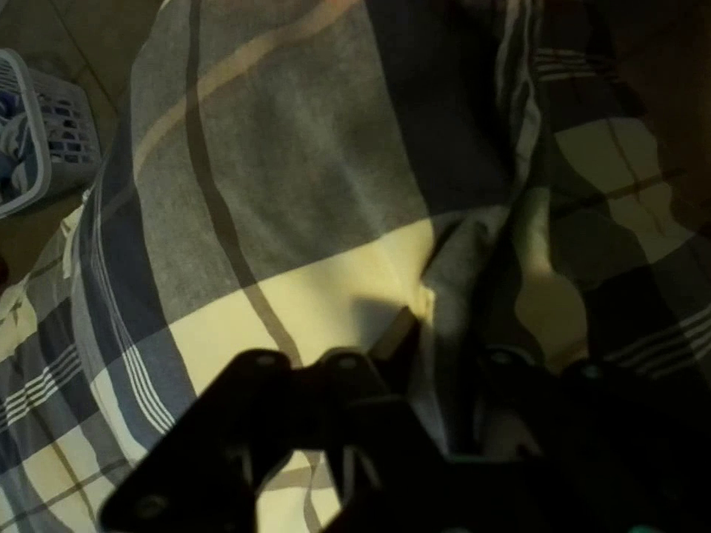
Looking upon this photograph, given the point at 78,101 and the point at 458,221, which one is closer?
the point at 458,221

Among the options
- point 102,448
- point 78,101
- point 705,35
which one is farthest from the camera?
point 78,101

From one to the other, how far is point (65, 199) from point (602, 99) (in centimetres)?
170.7

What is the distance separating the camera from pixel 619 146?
55.9cm

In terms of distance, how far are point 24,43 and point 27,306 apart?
1.342m

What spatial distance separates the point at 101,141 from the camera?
1651 millimetres

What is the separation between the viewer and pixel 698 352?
19.54 inches

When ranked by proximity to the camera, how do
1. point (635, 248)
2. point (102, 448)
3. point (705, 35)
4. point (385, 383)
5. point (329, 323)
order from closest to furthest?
point (385, 383), point (329, 323), point (635, 248), point (102, 448), point (705, 35)

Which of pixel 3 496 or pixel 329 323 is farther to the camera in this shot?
pixel 3 496

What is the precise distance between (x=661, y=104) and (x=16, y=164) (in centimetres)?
167.9

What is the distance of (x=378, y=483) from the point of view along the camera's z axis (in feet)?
0.285

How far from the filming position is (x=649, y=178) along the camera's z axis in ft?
1.869

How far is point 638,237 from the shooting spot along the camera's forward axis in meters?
0.509

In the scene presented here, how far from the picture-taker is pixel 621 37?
1016 mm

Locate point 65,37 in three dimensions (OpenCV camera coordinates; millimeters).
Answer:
(-895, -707, 1637)

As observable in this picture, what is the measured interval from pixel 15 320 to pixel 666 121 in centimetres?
115.8

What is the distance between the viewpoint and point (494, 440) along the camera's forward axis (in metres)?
0.121

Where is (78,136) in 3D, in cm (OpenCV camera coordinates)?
(-82.3, -38.6, 157.3)

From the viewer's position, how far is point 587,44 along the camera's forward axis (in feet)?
2.070

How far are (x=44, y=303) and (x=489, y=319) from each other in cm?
79.9

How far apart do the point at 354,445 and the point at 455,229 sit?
7.3 centimetres

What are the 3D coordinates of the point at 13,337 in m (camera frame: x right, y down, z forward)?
(-0.537, 0.111, 0.826)
